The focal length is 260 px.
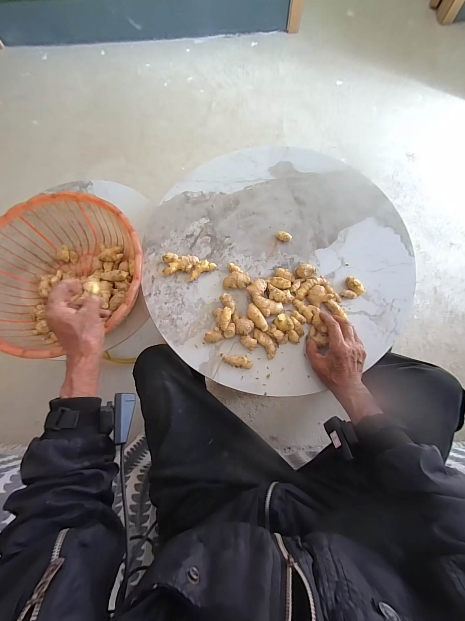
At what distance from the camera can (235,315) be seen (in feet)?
1.701

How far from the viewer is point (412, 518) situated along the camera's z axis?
0.961 ft

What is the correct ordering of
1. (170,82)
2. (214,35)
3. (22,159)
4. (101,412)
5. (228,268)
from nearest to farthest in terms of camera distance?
(101,412)
(228,268)
(22,159)
(170,82)
(214,35)

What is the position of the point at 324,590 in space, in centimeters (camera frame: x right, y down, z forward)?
(8.1, 24.9, 22.1)

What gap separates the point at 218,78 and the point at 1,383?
1694 mm

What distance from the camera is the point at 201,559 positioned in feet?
0.791

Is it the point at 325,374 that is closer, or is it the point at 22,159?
the point at 325,374

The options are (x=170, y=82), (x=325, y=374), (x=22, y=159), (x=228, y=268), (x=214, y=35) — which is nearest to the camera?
(x=325, y=374)

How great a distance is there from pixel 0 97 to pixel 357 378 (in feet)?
6.550

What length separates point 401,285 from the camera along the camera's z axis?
548 mm

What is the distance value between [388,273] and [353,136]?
1054 mm

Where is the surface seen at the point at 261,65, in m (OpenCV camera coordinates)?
(0.150, -1.259, 1.400)

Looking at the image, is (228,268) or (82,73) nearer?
(228,268)

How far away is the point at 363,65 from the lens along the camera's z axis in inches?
54.73

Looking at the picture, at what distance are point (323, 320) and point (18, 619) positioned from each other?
492 mm

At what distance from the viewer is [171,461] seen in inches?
17.21

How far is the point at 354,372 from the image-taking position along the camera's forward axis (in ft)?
1.474

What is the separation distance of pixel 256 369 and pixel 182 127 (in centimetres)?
127.6

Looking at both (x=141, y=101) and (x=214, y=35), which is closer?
(x=141, y=101)

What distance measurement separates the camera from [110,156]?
3.995 ft

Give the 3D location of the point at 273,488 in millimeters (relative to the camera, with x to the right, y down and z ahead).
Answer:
(61, 269, 380)

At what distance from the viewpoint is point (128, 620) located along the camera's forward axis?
7.19 inches

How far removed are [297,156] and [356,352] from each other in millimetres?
493
